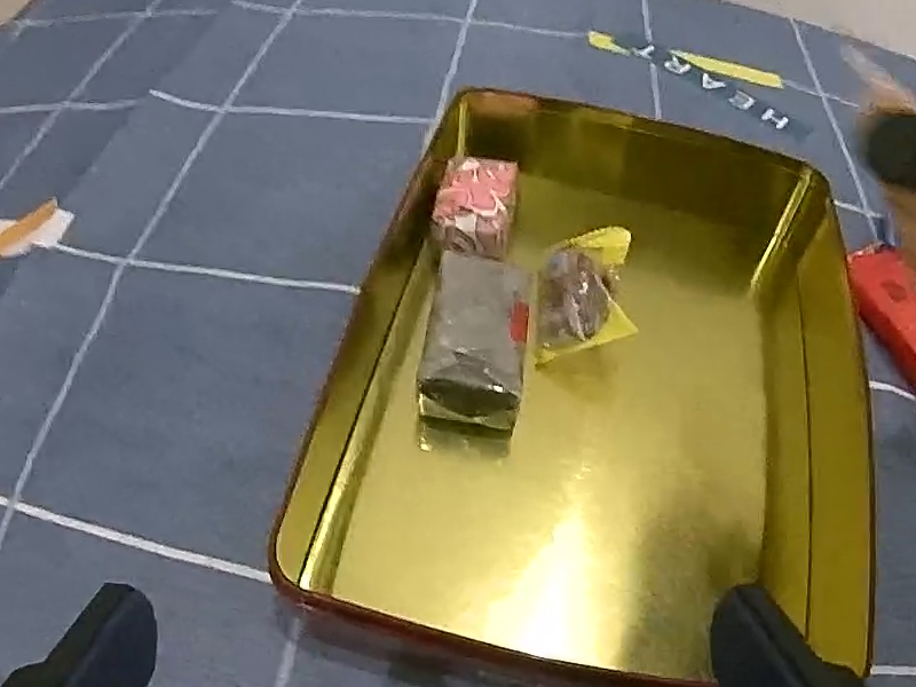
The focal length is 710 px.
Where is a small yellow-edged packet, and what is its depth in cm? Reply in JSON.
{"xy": [581, 274], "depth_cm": 26.3}
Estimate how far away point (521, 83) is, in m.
0.38
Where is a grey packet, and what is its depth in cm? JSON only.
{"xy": [472, 372], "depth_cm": 23.7}
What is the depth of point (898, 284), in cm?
28.7
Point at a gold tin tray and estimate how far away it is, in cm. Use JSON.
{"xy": [681, 460], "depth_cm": 25.1}
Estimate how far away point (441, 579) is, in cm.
22.7
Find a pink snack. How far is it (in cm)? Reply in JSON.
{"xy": [472, 216], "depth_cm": 28.3}
